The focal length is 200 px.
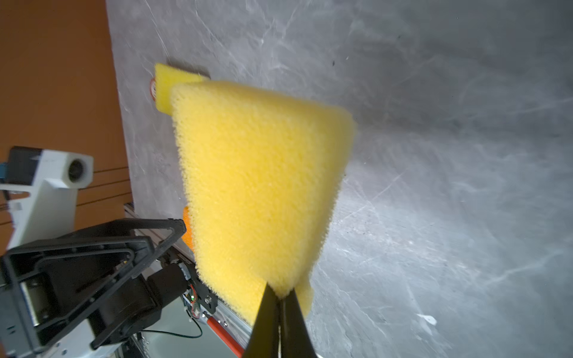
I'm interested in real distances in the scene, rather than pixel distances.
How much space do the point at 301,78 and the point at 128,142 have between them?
0.482 meters

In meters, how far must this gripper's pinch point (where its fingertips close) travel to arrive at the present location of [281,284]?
0.014

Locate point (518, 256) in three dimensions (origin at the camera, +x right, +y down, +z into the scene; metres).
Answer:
(0.165, 0.054, 0.139)

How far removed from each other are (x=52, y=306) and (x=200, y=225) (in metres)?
0.132

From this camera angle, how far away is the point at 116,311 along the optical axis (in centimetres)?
30.9

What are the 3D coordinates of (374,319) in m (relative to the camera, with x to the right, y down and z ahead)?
(0.098, 0.142, 0.207)

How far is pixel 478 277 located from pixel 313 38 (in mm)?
232

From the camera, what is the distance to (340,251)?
215mm

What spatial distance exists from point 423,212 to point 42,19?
70.3 cm

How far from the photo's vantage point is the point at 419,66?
0.151 meters

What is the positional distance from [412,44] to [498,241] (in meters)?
0.148

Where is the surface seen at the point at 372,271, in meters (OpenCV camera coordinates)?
(0.092, 0.091, 0.199)

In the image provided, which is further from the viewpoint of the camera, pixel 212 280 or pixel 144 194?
pixel 144 194

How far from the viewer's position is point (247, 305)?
3.98 inches

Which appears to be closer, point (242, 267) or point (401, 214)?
point (242, 267)

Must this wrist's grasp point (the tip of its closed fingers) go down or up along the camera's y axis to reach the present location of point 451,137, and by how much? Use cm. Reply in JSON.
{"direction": "up", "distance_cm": 7.5}

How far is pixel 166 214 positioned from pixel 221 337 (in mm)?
254

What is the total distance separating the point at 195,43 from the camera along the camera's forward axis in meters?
0.288

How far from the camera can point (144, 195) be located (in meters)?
0.488

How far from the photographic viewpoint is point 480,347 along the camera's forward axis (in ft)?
0.525

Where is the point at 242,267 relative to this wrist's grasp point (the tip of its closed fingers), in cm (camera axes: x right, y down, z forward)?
(-1.7, -0.7, 0.4)

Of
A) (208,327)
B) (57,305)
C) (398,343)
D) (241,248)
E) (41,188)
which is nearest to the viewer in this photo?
(241,248)

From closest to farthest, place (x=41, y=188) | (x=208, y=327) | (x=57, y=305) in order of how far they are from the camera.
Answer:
(x=57, y=305), (x=41, y=188), (x=208, y=327)

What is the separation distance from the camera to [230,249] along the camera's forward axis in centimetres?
10.1

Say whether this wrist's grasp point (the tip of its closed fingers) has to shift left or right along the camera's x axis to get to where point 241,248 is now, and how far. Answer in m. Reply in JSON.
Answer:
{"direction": "left", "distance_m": 0.017}

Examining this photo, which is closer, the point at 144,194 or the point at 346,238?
the point at 346,238

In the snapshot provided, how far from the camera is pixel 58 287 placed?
0.144m
